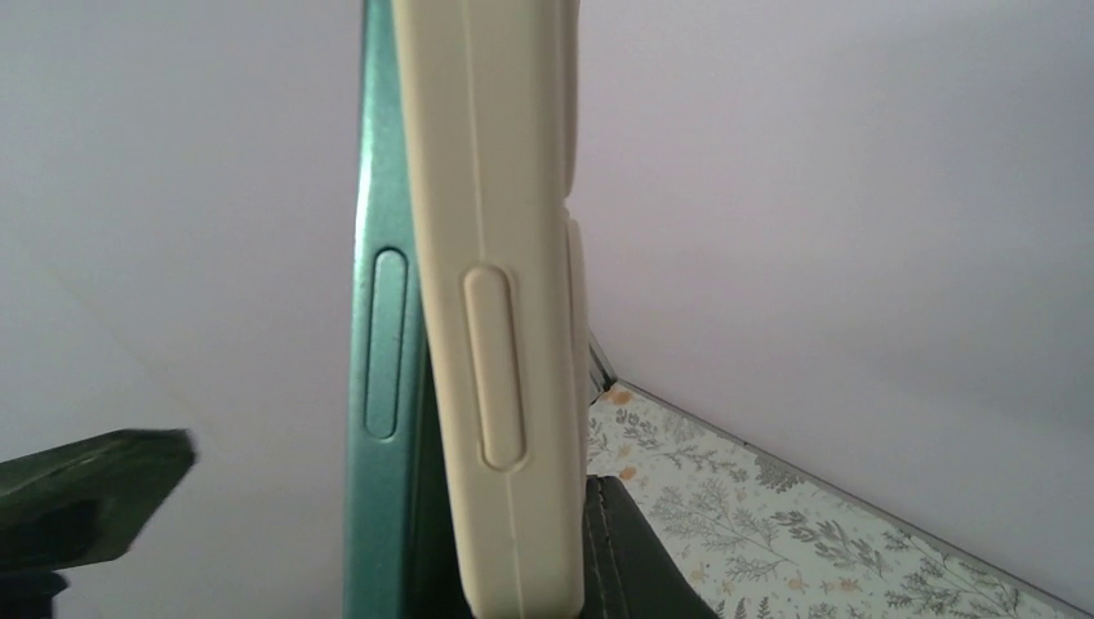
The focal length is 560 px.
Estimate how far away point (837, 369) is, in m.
0.418
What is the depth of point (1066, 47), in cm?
20.1
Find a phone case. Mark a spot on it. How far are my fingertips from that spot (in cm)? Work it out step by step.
Where the fingertips would meet: at (560, 511), depth ≈ 9.5 cm
Phone case: at (484, 54), depth ≈ 3.8 cm
Ahead = object depth - fingertip depth = 3.8 - 9.5 = -5.7 cm
Right of the fingertips ≈ -0.6 cm
Down from the fingertips ≈ -5.2 cm
Total distance = √(ahead² + right² + down²) = √((-5.7)² + (-0.6)² + (-5.2)²) = 7.7 cm
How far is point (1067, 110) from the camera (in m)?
0.212
